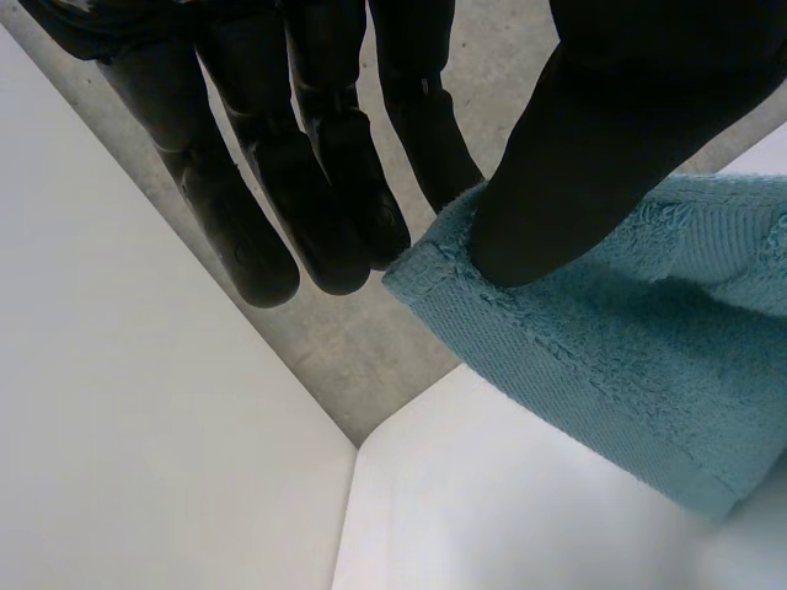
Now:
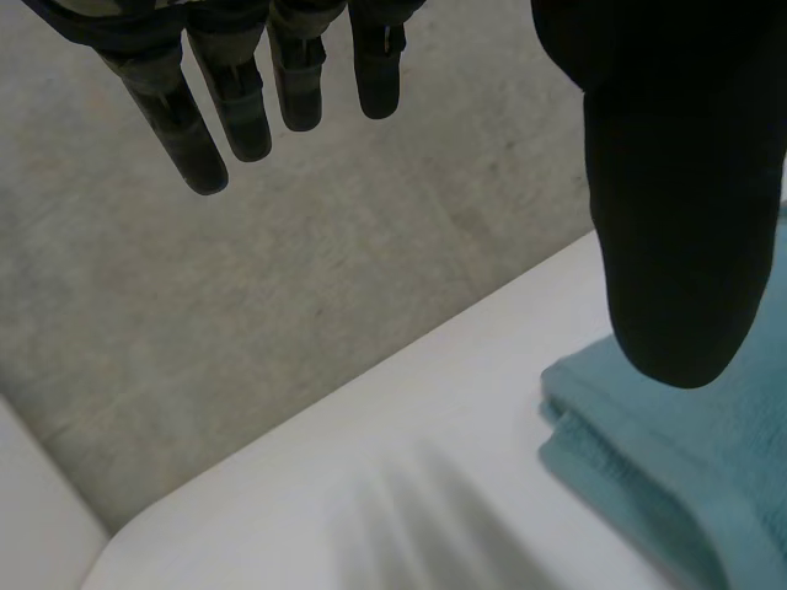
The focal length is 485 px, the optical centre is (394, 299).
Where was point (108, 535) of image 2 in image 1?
[357, 447]
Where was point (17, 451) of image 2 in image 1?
[279, 374]
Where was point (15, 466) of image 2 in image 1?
[281, 385]
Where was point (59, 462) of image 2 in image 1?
[306, 385]
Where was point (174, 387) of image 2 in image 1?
[392, 312]
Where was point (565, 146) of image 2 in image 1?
out of view
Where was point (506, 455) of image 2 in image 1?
out of view
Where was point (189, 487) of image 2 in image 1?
[418, 401]
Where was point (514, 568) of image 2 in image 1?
out of view
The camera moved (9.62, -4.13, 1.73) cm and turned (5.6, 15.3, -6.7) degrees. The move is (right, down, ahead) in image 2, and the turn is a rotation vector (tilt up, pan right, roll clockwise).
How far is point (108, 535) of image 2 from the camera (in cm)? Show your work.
Same point in image 1: (357, 447)
Lens distortion: small
Corrected for the turn = (357, 447) rotated by (-5.6, -15.3, 6.7) degrees = (194, 498)
Shift in x = 194 − 108 = 86 px
Pixels from centre = 194 − 394 = -200 px
Depth = (focal length × move right − pixels from centre × move ahead) / shift = (485 × 9.62 − (-200) × 1.73) / 86 = (4665.7 − (-346)) / 86 = 5011.7 / 86 = 58.3 cm
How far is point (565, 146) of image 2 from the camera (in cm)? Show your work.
Same point in image 1: out of view, so can't triangulate
Depth by eye ≈ 69.0 cm
